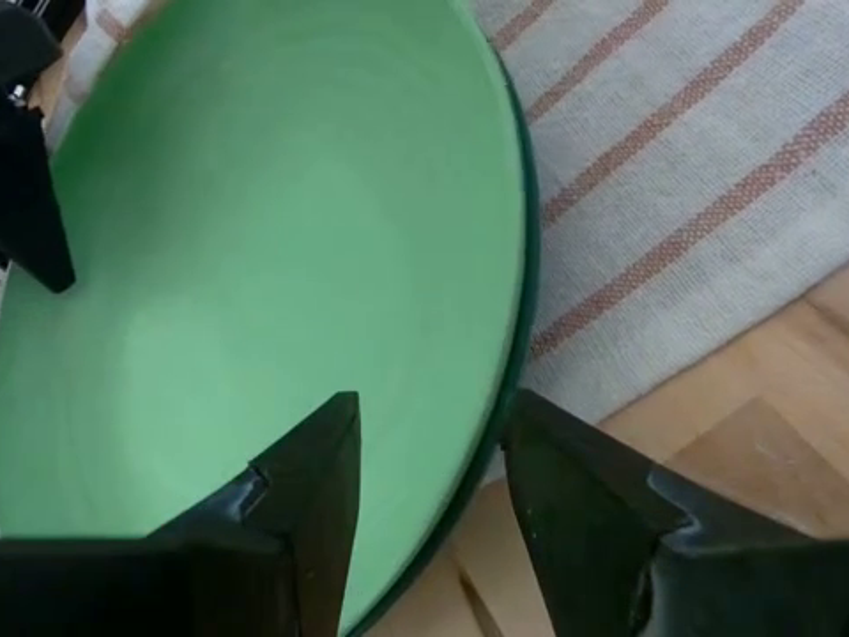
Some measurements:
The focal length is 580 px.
Give me the in-plane correction for aiming the gripper at the cloth near (706, 195).
[A] 7.1 centimeters to the left, then 3.3 centimeters up
[B] 7.1 centimeters to the right, then 3.3 centimeters down
[C] 7.1 centimeters to the right, then 3.3 centimeters up
[D] 7.1 centimeters to the left, then 3.3 centimeters down

C

From this vantage point, how far off is the cloth near (706, 195)?
[A] 27.4 centimeters
[B] 96.4 centimeters
[C] 51.4 centimeters
[D] 14.6 centimeters

D

